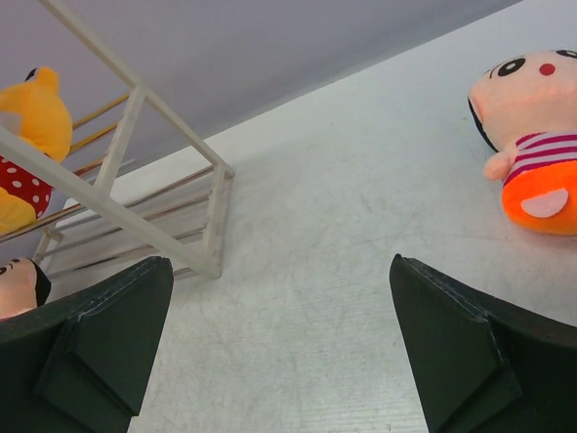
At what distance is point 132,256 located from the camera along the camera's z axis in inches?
24.56

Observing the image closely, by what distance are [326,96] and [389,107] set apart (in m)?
0.115

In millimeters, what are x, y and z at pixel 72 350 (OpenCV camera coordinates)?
(-47, 29, 83)

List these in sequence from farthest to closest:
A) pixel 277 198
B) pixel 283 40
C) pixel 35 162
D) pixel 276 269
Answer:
pixel 283 40
pixel 277 198
pixel 276 269
pixel 35 162

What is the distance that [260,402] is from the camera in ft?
1.263

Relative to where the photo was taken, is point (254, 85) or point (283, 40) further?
point (254, 85)

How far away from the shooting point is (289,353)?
0.397 m

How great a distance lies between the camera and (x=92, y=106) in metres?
0.694

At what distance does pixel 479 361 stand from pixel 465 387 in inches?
0.44

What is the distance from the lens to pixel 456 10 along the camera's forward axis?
537mm

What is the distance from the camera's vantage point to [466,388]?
90 millimetres

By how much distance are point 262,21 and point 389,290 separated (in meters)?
0.425

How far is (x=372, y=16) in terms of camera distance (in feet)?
1.804

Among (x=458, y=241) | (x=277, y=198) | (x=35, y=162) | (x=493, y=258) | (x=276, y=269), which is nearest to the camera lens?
(x=35, y=162)

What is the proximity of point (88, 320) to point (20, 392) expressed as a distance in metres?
0.023

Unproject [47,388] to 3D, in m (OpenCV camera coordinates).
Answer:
(-0.048, 0.034, 0.074)

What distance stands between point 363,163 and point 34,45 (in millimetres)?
546

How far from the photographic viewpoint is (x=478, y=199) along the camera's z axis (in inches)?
14.99

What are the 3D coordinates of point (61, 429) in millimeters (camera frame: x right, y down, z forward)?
(-48, 45, 80)

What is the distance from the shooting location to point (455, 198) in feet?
1.293

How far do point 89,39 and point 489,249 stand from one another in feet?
1.519

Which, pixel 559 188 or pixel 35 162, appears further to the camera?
pixel 35 162
